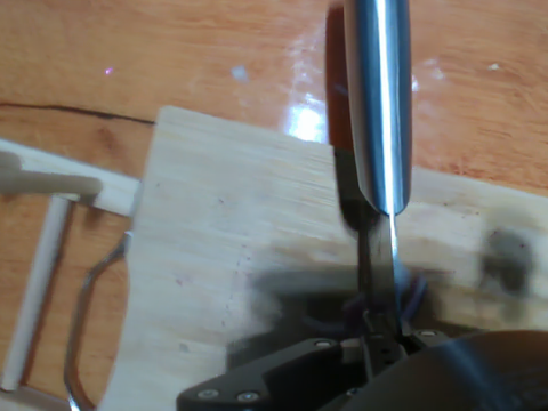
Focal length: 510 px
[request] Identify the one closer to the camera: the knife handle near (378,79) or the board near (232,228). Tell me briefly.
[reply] Going with the knife handle.
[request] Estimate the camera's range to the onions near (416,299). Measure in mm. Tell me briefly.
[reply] I'd estimate 256 mm.
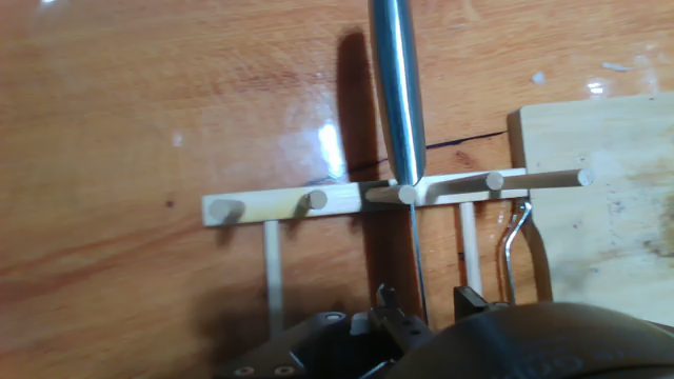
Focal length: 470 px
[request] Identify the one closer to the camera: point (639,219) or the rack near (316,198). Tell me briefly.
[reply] Going with the rack near (316,198).
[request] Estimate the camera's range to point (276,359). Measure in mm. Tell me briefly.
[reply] I'd estimate 108 mm.
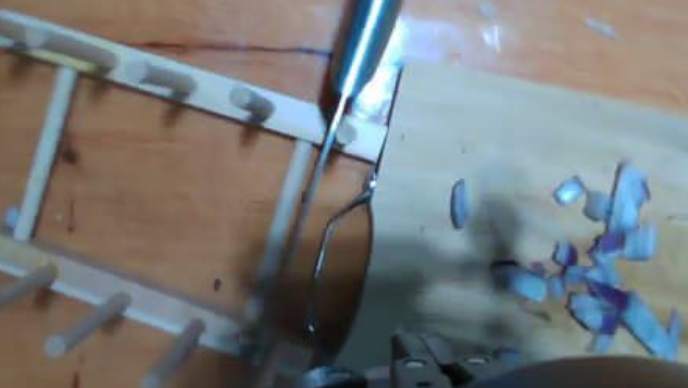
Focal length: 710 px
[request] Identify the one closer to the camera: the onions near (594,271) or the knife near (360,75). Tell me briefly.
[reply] Going with the knife.
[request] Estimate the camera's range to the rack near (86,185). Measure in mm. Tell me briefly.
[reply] I'd estimate 385 mm.
